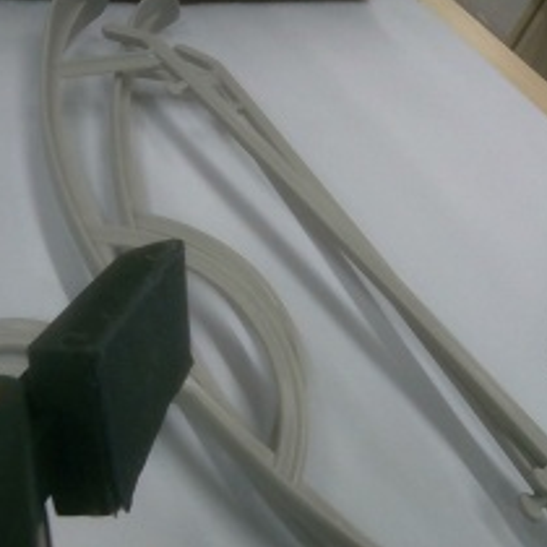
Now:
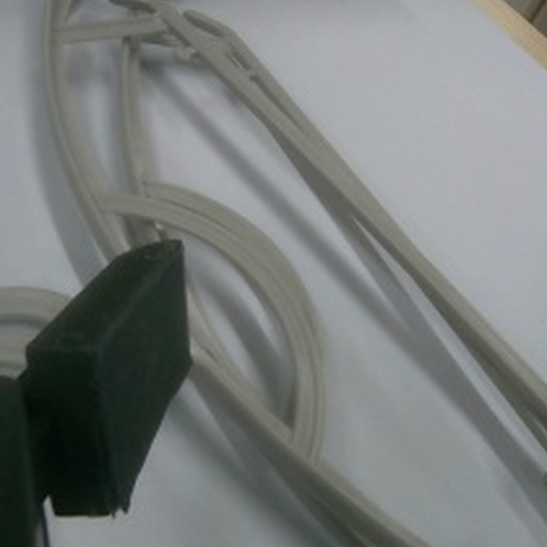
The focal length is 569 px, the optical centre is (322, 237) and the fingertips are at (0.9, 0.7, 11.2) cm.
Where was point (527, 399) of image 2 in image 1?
[502, 423]
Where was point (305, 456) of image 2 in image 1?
[288, 479]
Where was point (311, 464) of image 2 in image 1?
[292, 488]
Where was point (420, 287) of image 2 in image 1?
[400, 313]
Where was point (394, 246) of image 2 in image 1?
[374, 272]
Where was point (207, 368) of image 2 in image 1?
[194, 395]
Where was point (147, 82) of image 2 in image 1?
[140, 115]
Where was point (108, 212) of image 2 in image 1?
[101, 243]
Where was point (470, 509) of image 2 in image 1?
[447, 530]
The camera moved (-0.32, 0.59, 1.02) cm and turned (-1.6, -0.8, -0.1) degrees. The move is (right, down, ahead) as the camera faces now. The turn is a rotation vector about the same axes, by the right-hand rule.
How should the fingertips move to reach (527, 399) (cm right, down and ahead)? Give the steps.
Match in image 1: (502, 423)
Lens distortion: small
With the camera's turn undone = (502, 423) rotated by (1.6, 0.8, 0.1) degrees = (509, 407)
Shift in x = 509 − 527 = -18 px
Pixels from centre = 509 − 322 = 187 px
Depth = (focal length × move right − pixels from centre × move ahead) / shift = (569 × (-0.32) − 187 × 1.02) / (-18) = (-182.08 − 190.74) / (-18) = -372.82 / (-18) = 20.7 cm
Right of the camera = (x − centre x) × depth / focal length = (527 − 322) × 20.7 / 569 = 7.5 cm
Down from the camera = (y − centre y) × depth / focal length = (399 − 237) × 20.7 / 569 = 5.9 cm
From the fingertips = (right, down, depth) − fingertips = (7.5, 5.9, 20.7) − (0.9, 0.7, 11.2) = (6.6, 5.2, 9.5) cm
Is that point where the fingertips would close? no
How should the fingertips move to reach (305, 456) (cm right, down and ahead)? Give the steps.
Match in image 1: (288, 479)
Lens distortion: small
With the camera's turn undone = (288, 479) rotated by (1.6, 0.8, 0.1) degrees = (296, 460)
Shift in x = 296 − 305 = -9 px, too small to triangulate
Estimated depth ≈ 17.8 cm
Right of the camera = (x − centre x) × depth / focal length = (305 − 322) × 17.8 / 569 = -0.5 cm
Down from the camera = (y − centre y) × depth / focal length = (456 − 237) × 17.8 / 569 = 6.9 cm
From the fingertips = (right, down, depth) − fingertips = (-0.5, 6.9, 17.8) − (0.9, 0.7, 11.2) = (-1.4, 6.2, 6.6) cm
Is that point where the fingertips would close? no
